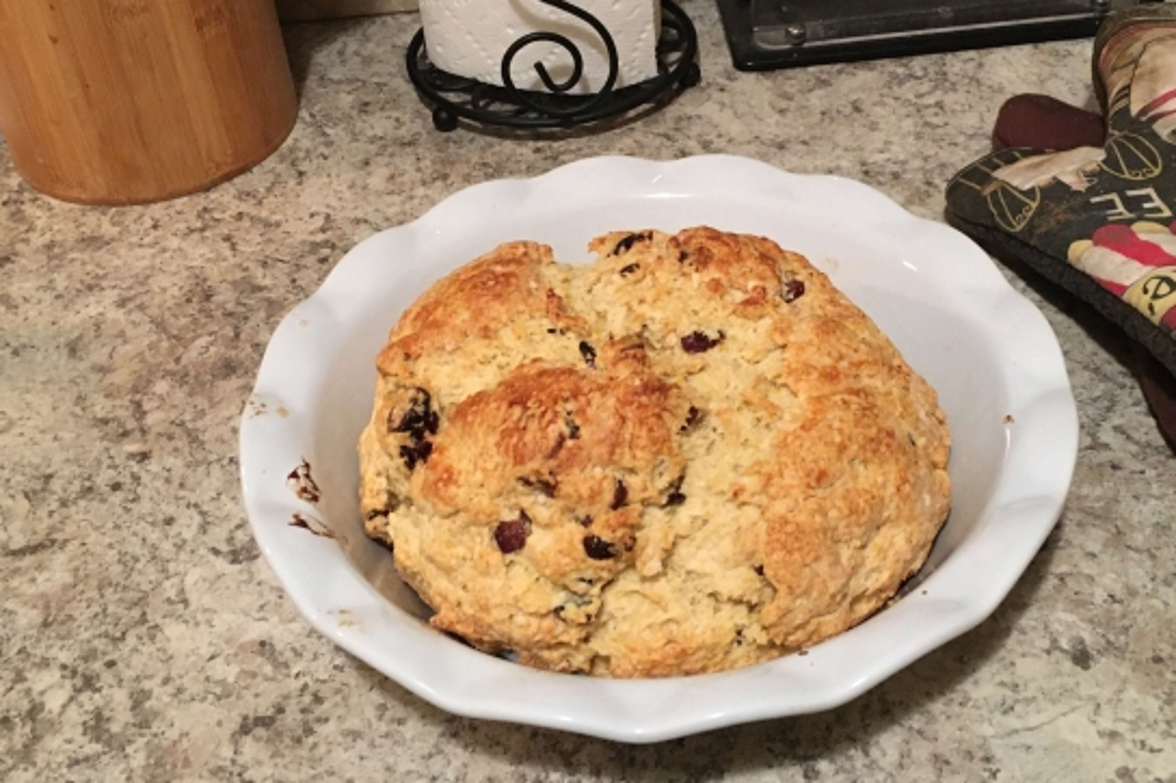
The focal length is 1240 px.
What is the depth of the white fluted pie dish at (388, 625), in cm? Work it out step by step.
Opposite edges: (238, 436), (1080, 436)
True size ≈ 39.7 cm
Apparent size = 1080 - 238 = 842 px
Distance = focal length * true size / apparent size = 1240 * 39.7 / 842 = 58.5 cm
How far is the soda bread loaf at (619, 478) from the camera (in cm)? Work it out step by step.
Opposite edges: (360, 452), (952, 452)
True size ≈ 25.8 cm
Apparent size = 952 - 360 = 592 px
Distance = focal length * true size / apparent size = 1240 * 25.8 / 592 = 54.0 cm
